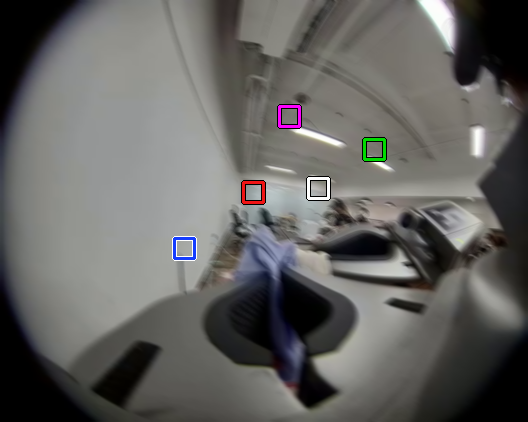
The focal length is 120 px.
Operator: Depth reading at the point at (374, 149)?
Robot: 3.21 metres
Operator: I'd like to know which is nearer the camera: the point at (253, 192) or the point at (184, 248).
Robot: the point at (184, 248)
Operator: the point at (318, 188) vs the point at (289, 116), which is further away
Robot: the point at (318, 188)
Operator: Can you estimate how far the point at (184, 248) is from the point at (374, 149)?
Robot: 5.24 metres
